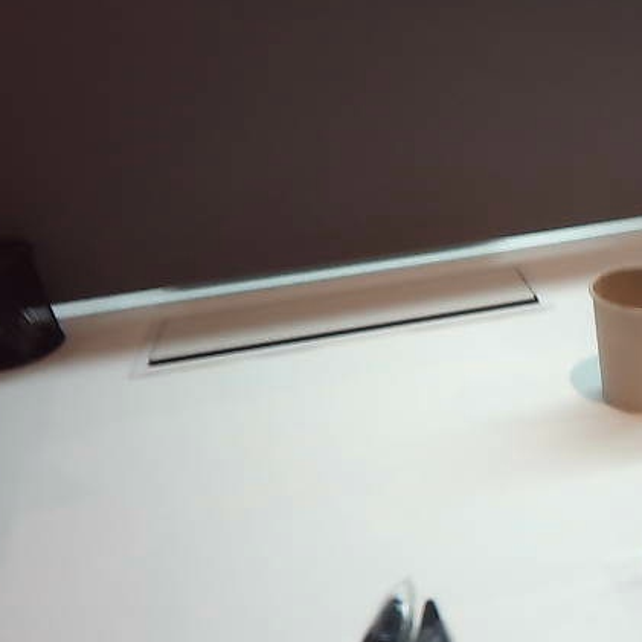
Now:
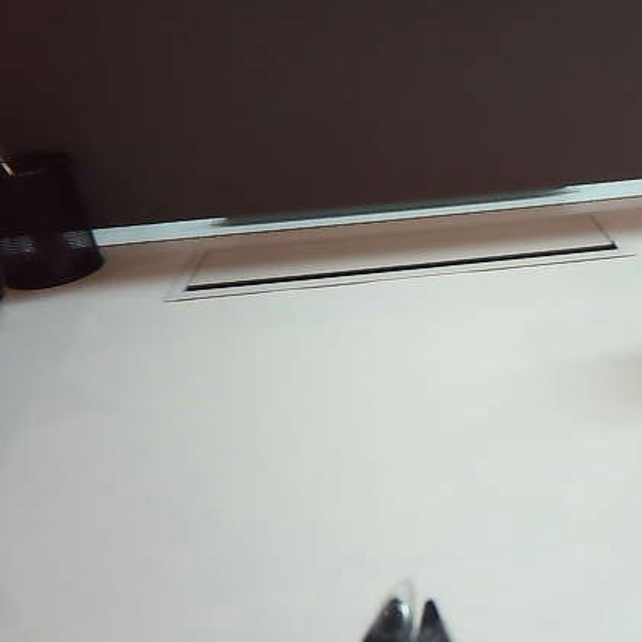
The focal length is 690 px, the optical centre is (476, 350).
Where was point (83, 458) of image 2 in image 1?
[78, 543]
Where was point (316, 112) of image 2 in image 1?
[259, 190]
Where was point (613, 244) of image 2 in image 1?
[535, 298]
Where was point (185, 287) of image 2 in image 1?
[147, 361]
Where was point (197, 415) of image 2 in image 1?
[175, 494]
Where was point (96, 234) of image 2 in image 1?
[57, 309]
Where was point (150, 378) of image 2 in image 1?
[127, 460]
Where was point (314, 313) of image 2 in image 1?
[271, 382]
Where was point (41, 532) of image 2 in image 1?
[53, 616]
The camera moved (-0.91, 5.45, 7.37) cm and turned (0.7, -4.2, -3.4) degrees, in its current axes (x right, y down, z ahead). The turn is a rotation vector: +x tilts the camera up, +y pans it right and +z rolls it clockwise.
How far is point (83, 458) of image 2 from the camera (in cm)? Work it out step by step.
In image 1: (78, 543)
Lens distortion: small
With the camera's turn undone = (78, 543) rotated by (-0.7, 4.2, 3.4) degrees = (131, 523)
Disparity in y = 523 − 458 = 65 px
Pixels from centre = 523 − 350 = 173 px
Depth = (focal length × move down − pixels from centre × move ahead) / disparity = (690 × 5.45 − 173 × 7.37) / 65 = (3760.5 − 1275.01) / 65 = 2485.49 / 65 = 38.2 cm
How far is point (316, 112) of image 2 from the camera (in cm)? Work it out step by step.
In image 1: (259, 190)
Lens distortion: small
With the camera's turn undone = (259, 190) rotated by (-0.7, 4.2, 3.4) degrees = (323, 191)
Disparity in y = 191 − 112 = 79 px
Pixels from centre = 191 − 350 = -159 px
Depth = (focal length × move down − pixels from centre × move ahead) / disparity = (690 × 5.45 − (-159) × 7.37) / 79 = (3760.5 − (-1171.83)) / 79 = 4932.33 / 79 = 62.4 cm
